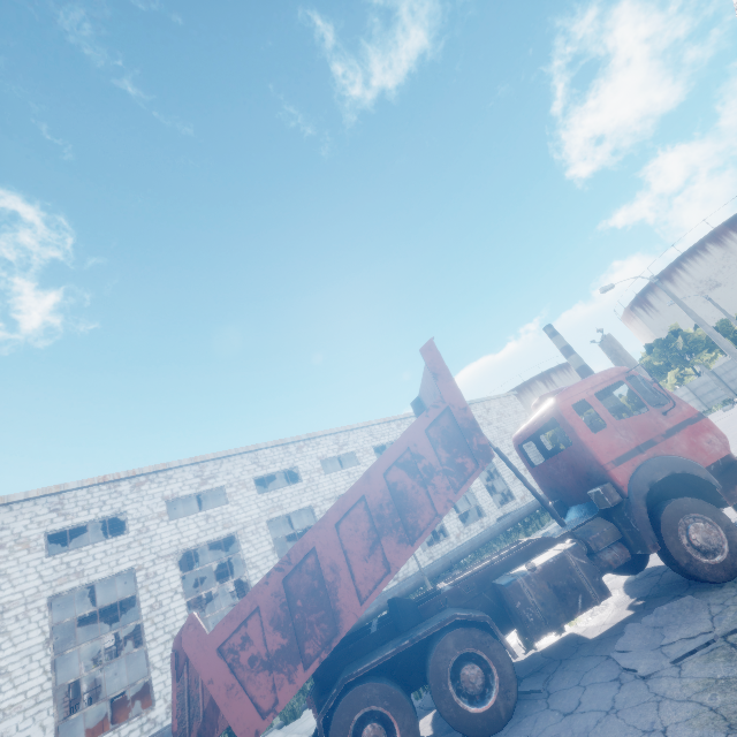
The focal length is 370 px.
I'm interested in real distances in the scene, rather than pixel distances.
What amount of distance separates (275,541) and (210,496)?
1582 cm

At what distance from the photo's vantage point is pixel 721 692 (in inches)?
152

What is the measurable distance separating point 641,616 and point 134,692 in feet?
68.1

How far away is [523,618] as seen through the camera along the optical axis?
541 cm

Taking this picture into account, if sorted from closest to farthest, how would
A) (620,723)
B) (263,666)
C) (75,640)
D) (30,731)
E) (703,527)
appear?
(620,723)
(263,666)
(703,527)
(30,731)
(75,640)

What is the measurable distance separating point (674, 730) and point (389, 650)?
3344mm

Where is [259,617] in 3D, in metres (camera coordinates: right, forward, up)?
(-1.66, 5.62, -3.80)

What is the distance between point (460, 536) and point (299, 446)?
1297cm

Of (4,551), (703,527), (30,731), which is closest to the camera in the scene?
(703,527)

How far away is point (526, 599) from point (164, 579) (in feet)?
55.3

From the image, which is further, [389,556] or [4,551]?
[4,551]

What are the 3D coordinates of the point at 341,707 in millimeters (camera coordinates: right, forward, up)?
(-384, 5223, -4806)

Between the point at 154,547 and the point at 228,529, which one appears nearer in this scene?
the point at 154,547

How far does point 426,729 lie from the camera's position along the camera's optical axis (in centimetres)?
607

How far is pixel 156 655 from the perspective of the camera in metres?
14.8

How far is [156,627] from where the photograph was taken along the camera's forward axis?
15.3m

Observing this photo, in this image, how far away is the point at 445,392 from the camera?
7.14 metres

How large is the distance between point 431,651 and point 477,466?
287cm

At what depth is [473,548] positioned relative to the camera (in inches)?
797

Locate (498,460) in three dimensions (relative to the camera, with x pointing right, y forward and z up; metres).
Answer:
(11.69, 33.25, -8.26)

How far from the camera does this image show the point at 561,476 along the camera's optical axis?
7.89 metres

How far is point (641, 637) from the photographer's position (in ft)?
18.1

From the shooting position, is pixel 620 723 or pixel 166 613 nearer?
pixel 620 723
